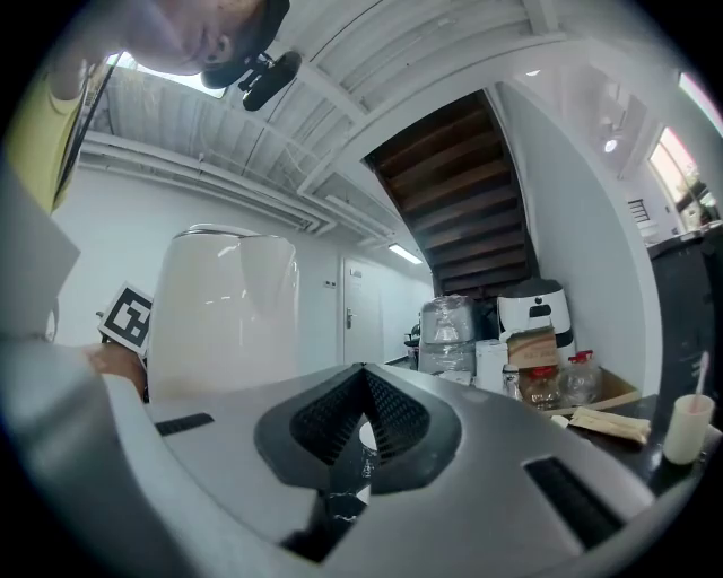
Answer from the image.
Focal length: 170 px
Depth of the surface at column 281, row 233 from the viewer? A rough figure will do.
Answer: 2.3 meters
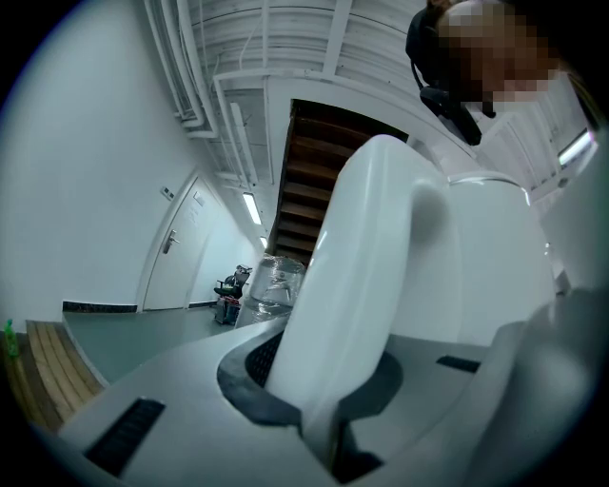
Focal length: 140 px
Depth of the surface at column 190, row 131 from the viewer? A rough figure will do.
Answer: 1.3 meters
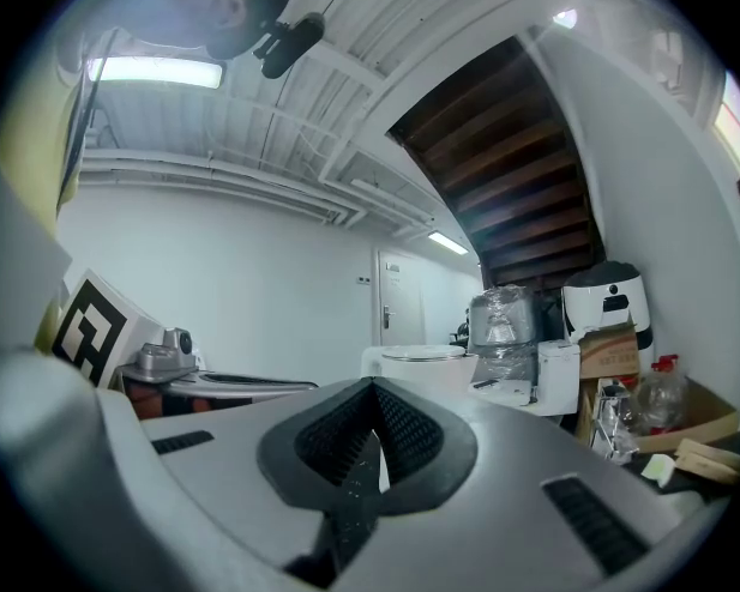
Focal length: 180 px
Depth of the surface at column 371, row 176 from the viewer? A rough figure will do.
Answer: 2.0 meters
